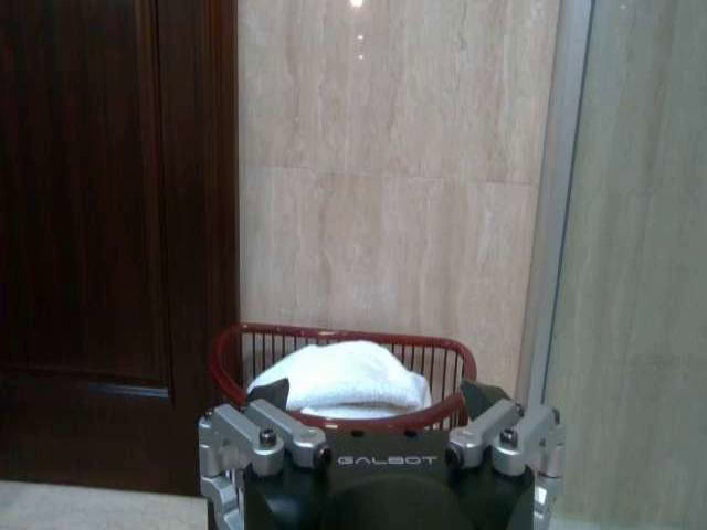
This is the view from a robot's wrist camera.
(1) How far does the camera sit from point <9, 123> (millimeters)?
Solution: Roughly 698 mm from the viewpoint.
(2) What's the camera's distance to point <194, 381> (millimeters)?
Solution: Looks like 766 mm.
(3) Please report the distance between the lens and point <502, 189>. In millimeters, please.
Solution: Maybe 589 mm.
